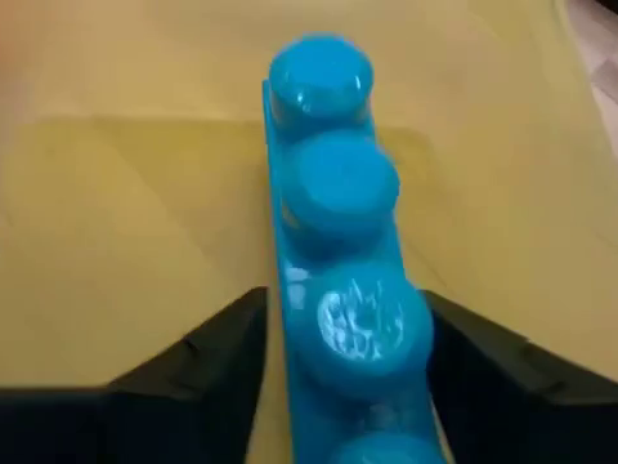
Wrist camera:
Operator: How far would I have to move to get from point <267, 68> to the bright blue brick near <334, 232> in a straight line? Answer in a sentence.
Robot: I'd say 12.2 cm.
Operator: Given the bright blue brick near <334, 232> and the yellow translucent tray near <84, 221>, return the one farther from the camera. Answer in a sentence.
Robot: The yellow translucent tray is the farther one.
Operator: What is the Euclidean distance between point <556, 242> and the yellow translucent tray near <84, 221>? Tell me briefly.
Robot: Roughly 17.4 cm in a straight line.
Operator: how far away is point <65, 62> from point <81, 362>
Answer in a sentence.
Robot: It's about 12.6 cm.
